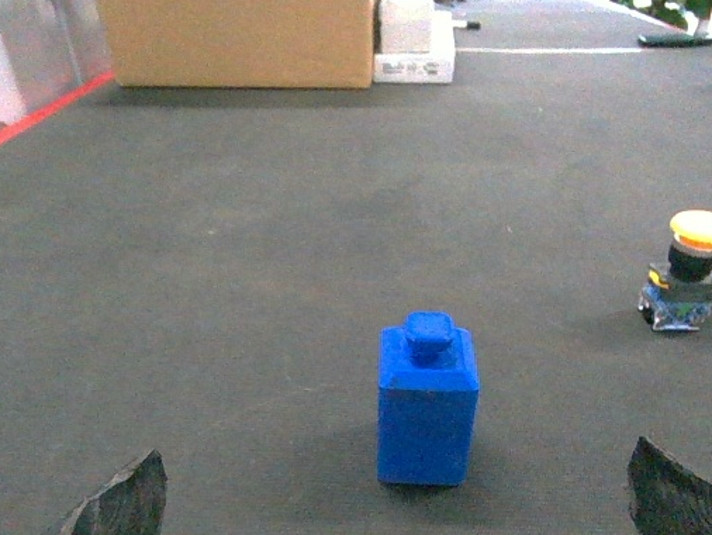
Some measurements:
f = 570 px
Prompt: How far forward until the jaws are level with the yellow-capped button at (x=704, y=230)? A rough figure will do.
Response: ~11 inches.

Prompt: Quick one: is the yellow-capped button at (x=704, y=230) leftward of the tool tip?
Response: No.

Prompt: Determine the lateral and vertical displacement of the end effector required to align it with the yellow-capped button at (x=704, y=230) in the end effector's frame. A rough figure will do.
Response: 9 inches right, then 2 inches down.

